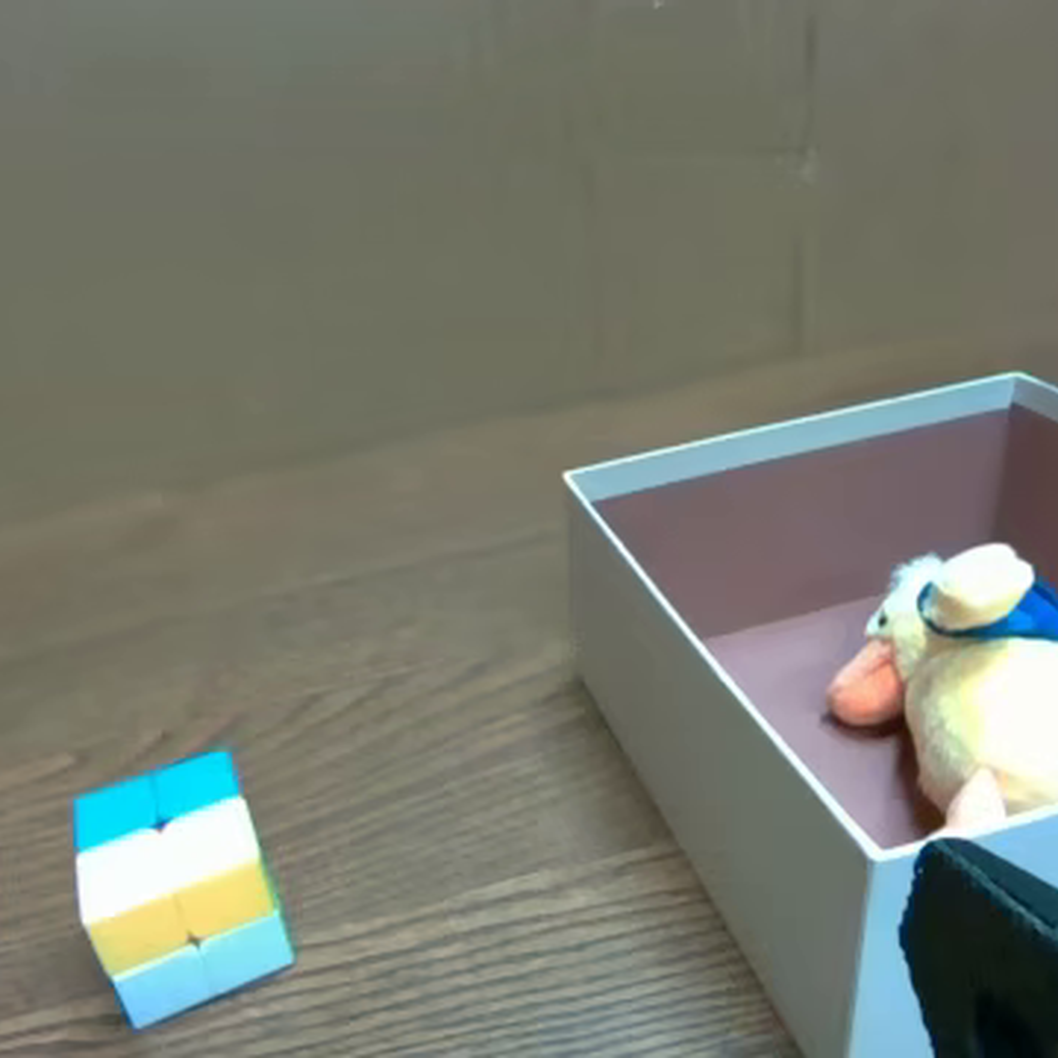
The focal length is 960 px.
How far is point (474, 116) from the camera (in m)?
0.545
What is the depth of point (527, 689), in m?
0.388
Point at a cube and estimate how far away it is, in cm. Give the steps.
Location: (180, 909)
Endpoints: (135, 776), (208, 997)
Apparent size = sqrt((208 - 135)^2 + (997 - 776)^2) = 233 px
Real size ≈ 6.7 cm
Distance = focal length * real size / apparent size = 960 * 6.7 / 233 = 27.6 cm
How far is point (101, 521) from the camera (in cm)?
58.1
